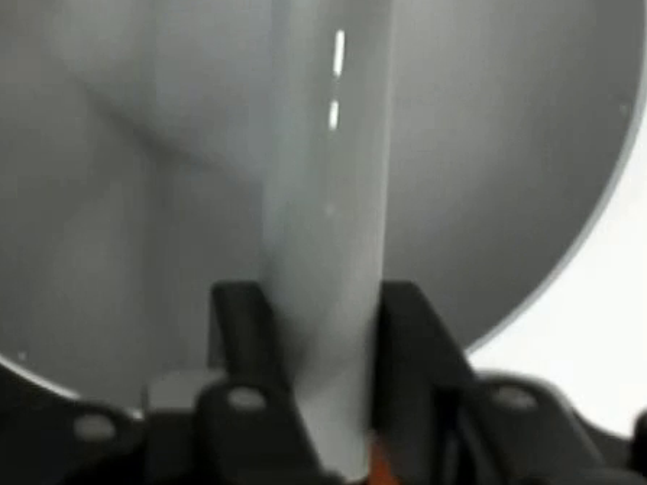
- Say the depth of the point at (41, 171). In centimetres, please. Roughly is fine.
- 27 cm
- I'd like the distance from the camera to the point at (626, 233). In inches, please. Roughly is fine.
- 13 in
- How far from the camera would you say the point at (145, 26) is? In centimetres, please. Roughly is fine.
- 27 cm
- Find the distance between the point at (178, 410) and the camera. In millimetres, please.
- 134 mm
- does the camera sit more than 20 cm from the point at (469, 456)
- No
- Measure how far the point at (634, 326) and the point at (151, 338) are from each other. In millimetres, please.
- 152 mm
